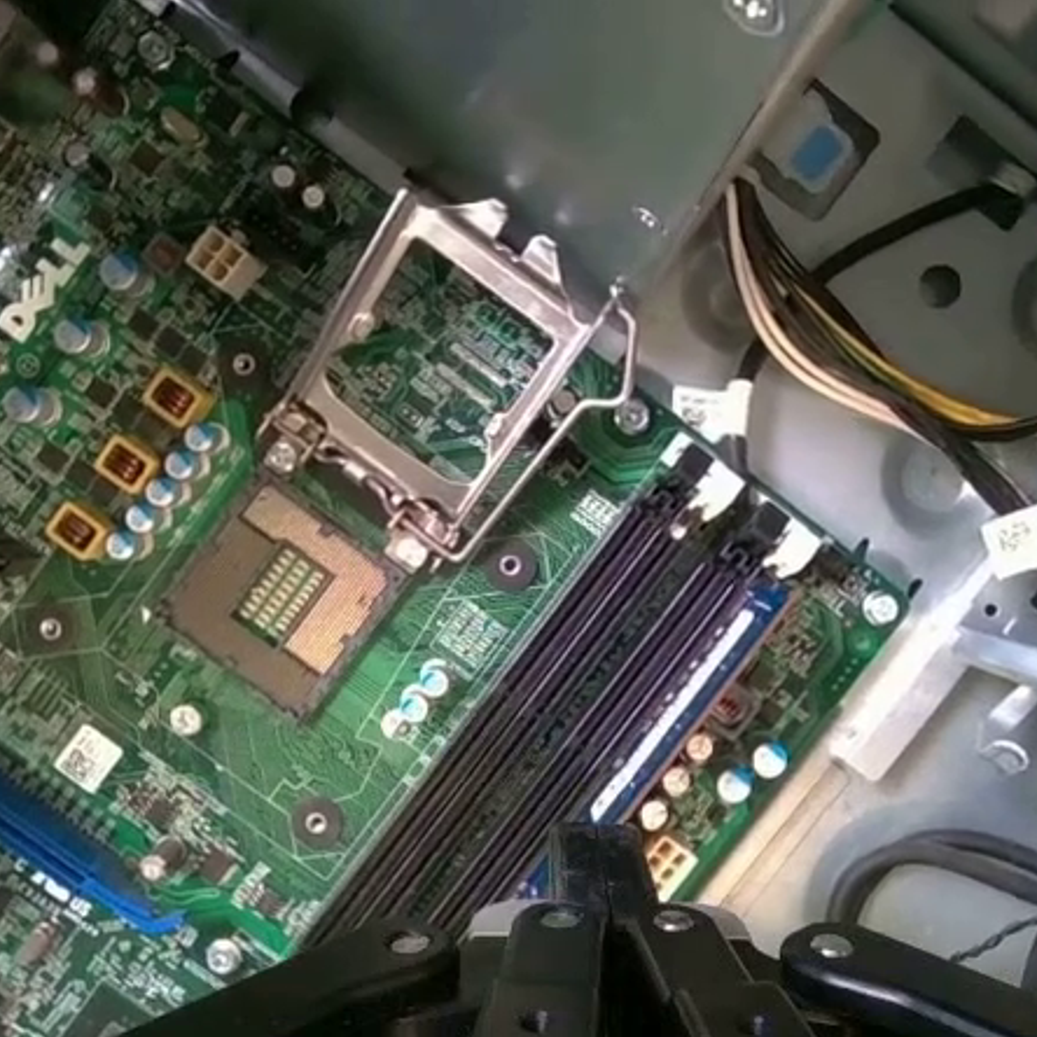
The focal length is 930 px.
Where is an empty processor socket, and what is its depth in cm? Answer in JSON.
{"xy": [286, 585], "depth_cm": 21.1}
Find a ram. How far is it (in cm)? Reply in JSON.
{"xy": [683, 701], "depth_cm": 18.8}
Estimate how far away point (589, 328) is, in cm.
18.1
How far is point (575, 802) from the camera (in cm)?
21.0
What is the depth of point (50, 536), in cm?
20.2
